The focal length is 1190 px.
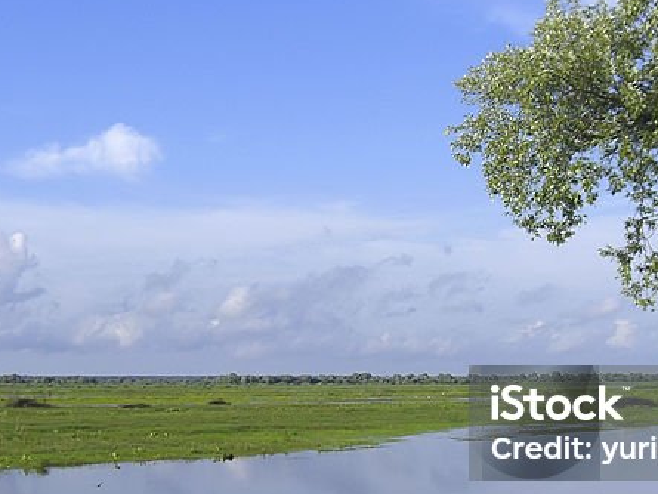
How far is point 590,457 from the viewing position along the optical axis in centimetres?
7367

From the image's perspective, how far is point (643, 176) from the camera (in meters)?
20.3

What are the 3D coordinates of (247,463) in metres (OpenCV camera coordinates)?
(-4.36, 11.63, 63.99)

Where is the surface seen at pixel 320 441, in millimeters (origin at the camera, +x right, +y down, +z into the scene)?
(-578, 12839, 78748)

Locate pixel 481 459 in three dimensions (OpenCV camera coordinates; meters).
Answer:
(9.18, 12.76, 71.81)

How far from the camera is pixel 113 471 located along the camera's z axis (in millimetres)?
58193

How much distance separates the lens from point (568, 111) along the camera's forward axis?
20.2 metres

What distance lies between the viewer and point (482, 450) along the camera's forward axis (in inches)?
3079

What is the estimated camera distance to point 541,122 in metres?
20.4

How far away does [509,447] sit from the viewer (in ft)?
257

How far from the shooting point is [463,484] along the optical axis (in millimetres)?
56653

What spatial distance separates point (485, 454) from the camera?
2953 inches
